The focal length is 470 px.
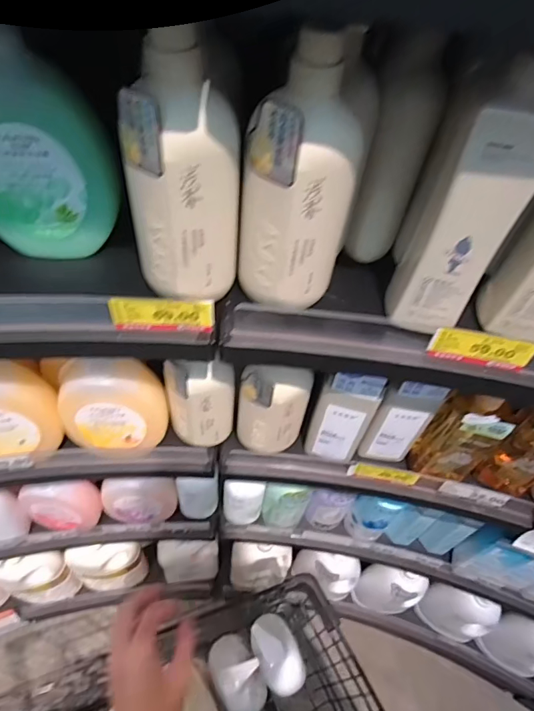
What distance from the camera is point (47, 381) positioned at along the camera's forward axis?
0.637 m

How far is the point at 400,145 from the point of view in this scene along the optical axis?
0.426 metres

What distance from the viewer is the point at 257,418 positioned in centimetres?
61.5

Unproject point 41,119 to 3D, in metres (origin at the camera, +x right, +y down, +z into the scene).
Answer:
(-0.191, -0.200, 0.400)

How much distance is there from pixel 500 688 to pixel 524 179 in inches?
52.95

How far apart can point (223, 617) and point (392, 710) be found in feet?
1.504

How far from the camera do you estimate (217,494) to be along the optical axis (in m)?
0.935

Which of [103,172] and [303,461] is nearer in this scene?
[103,172]

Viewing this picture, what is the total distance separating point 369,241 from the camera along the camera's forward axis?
1.650ft

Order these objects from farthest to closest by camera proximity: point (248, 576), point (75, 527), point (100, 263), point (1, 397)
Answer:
1. point (248, 576)
2. point (75, 527)
3. point (1, 397)
4. point (100, 263)

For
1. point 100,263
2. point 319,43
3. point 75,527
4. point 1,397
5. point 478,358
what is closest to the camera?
point 319,43

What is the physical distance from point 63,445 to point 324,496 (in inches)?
17.88

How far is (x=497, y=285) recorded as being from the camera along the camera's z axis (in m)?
0.459

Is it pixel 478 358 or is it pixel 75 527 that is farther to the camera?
pixel 75 527

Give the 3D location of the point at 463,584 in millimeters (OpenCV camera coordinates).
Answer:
(403, 471, 966)

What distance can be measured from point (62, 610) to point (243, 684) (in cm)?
70.0

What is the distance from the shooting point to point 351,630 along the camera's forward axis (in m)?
1.174

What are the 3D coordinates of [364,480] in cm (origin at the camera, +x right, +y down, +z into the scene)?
(14.4, 18.5, 69.6)

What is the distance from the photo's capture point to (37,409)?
0.607 meters

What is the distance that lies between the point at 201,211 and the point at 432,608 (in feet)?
3.898

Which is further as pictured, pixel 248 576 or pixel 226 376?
pixel 248 576

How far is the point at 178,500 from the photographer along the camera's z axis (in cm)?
91.9

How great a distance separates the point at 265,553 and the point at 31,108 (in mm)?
906
